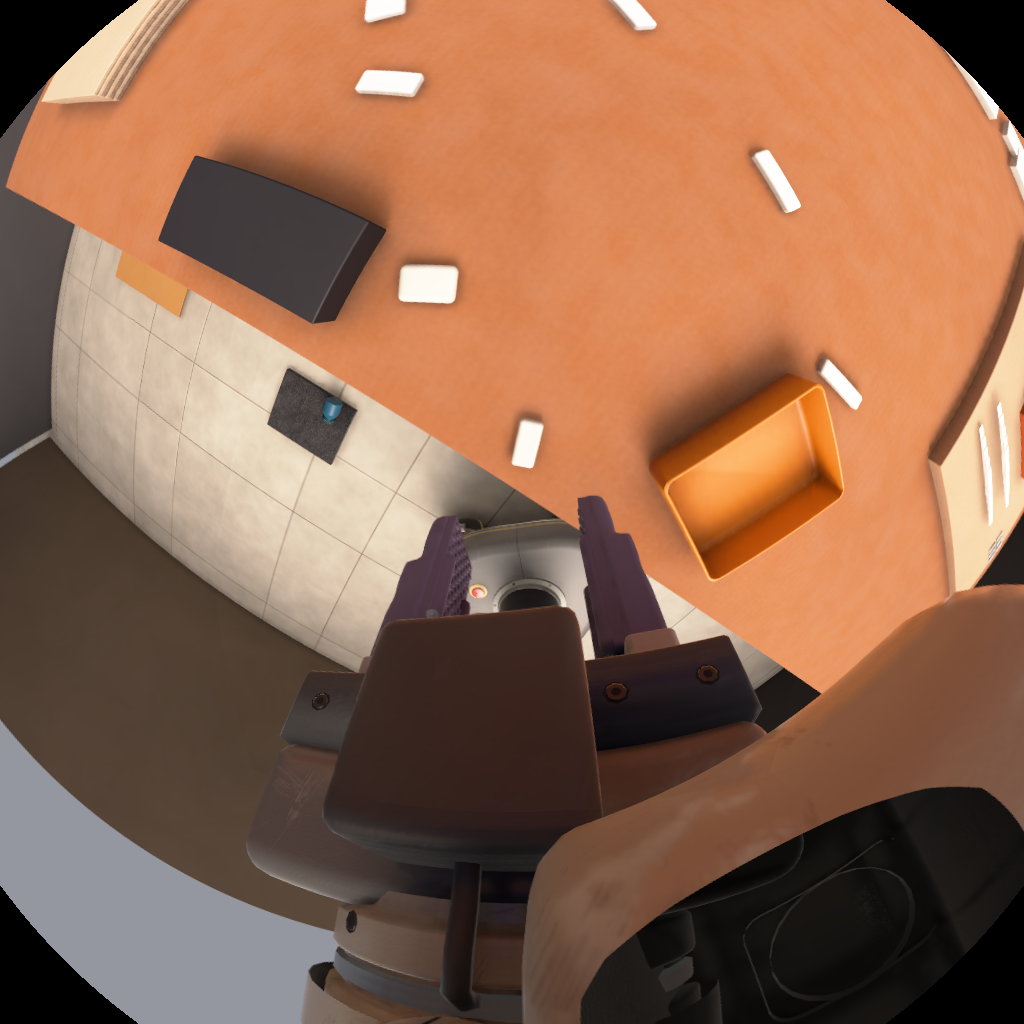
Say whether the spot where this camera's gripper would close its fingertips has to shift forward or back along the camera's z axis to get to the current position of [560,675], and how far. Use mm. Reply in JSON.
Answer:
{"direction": "back", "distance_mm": 114}

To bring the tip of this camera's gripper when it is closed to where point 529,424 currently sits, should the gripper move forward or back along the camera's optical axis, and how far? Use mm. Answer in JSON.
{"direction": "forward", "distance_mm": 120}

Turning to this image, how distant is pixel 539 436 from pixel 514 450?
22 millimetres

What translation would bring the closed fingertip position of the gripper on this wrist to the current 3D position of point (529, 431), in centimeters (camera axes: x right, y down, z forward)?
(0.9, -6.9, 12.2)

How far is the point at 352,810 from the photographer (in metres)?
0.030

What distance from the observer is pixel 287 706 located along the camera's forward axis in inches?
49.90

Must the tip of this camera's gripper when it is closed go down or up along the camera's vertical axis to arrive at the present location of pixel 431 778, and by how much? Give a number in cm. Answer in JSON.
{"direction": "down", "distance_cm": 1.9}

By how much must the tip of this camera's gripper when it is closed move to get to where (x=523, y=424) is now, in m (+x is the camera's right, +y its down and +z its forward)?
(0.004, -0.074, 0.120)

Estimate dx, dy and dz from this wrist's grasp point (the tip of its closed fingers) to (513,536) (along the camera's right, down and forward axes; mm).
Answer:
(0, 50, 763)

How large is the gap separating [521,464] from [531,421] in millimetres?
35

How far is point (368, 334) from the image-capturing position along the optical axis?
0.252 meters

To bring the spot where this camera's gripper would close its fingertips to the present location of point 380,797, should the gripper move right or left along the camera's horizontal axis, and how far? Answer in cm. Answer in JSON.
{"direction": "left", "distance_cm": 1.8}

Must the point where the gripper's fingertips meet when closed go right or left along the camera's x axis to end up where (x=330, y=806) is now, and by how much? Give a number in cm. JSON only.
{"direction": "left", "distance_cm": 2.4}

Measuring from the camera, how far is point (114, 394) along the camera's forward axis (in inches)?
36.26

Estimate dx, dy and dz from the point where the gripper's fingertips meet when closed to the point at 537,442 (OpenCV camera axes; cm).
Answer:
(1.5, -6.2, 12.7)

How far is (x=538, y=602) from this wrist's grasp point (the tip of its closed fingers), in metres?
0.771

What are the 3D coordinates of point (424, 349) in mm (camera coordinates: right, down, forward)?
(-64, -120, 259)

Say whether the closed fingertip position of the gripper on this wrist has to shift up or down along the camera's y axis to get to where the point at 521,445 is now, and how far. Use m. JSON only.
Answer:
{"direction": "up", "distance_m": 0.060}

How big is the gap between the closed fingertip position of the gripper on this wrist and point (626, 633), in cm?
7.9

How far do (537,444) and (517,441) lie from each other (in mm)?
15
